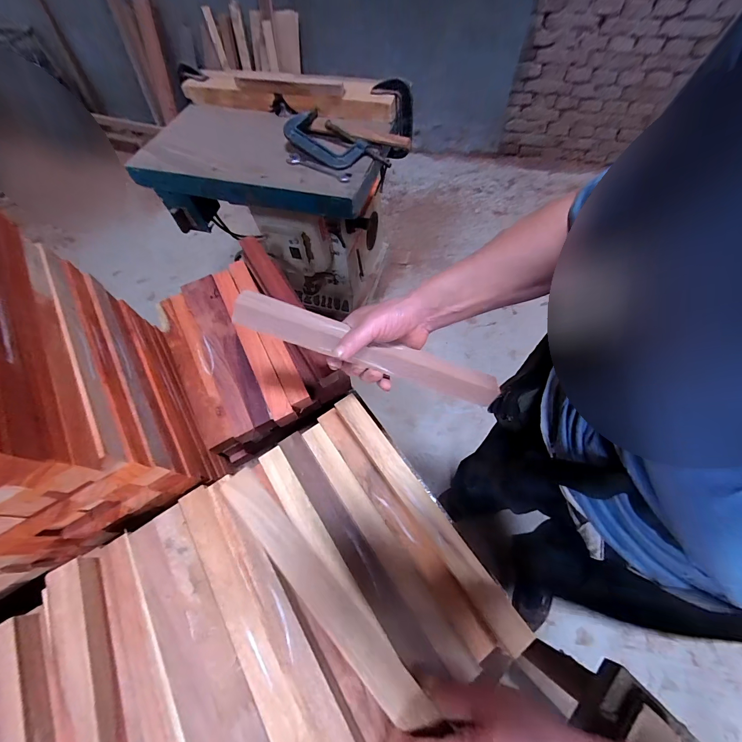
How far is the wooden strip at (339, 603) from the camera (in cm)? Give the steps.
Edge pixels: (236, 473), (426, 724)
Real size ≈ 27.4 cm
Size in the image = √((426 - 236)² + (724 - 473)²) = 315 px
Focal length ≈ 330 px
Distance = focal length × real size / size in the image = 330 × 27.4 / 315 = 28.7 cm
